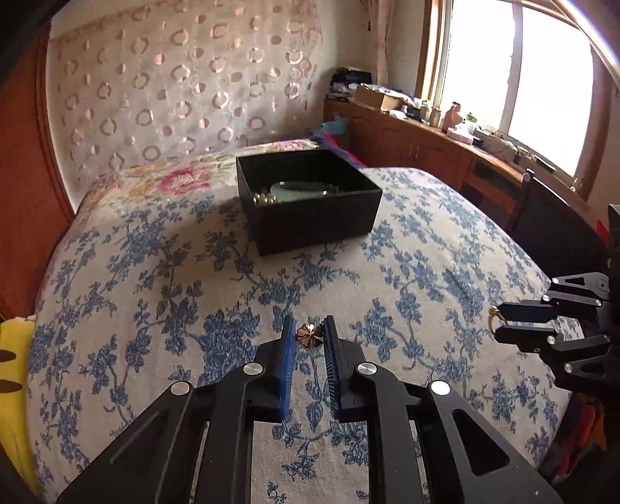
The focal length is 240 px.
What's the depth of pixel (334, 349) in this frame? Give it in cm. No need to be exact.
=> 9 centimeters
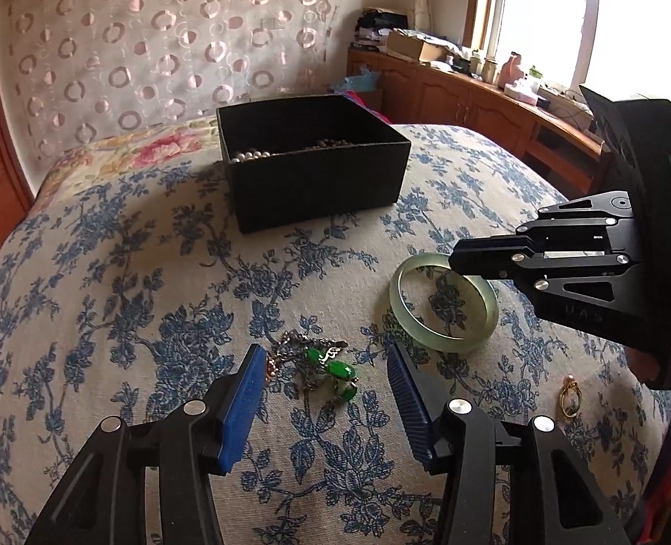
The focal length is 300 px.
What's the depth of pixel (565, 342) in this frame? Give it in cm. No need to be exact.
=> 16 centimeters
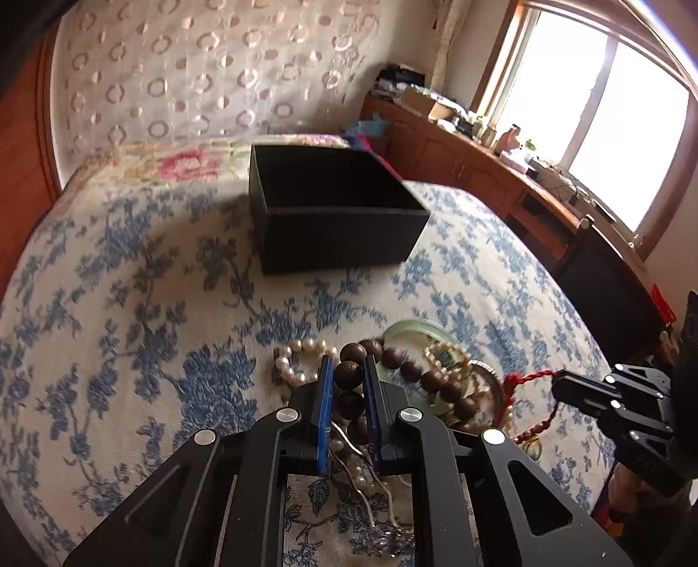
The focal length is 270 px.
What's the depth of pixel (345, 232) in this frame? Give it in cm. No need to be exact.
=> 18 centimeters
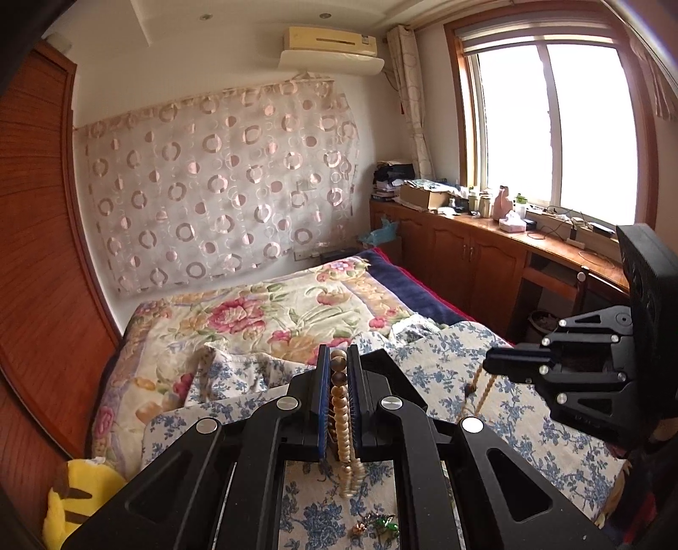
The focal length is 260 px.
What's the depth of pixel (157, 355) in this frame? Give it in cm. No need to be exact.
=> 83 centimeters
